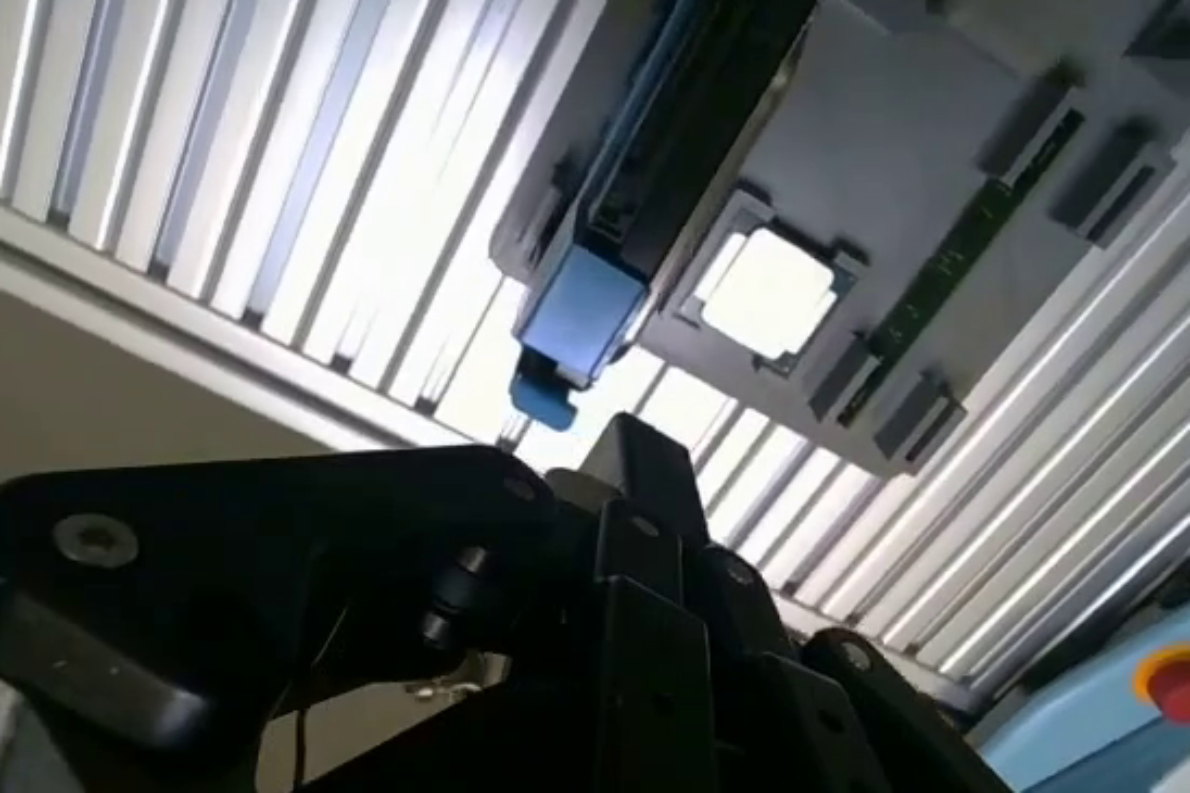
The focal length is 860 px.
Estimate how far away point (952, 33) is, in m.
0.299
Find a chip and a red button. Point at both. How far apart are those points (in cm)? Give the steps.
Chip: pixel (769, 285), depth ≈ 32.8 cm
Red button: pixel (1182, 681), depth ≈ 38.6 cm
Difference across the image ≈ 25.8 cm
Depth difference = 38.6 - 32.8 = 5.8 cm
Total distance = sqrt(difference across the image^2 + depth difference^2) = sqrt(25.8^2 + 5.8^2) = 26.4 cm
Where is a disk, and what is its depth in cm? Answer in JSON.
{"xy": [587, 307], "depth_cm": 19.3}
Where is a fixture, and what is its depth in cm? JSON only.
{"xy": [932, 111], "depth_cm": 31.0}
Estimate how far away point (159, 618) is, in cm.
6.9
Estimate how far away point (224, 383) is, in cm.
37.2
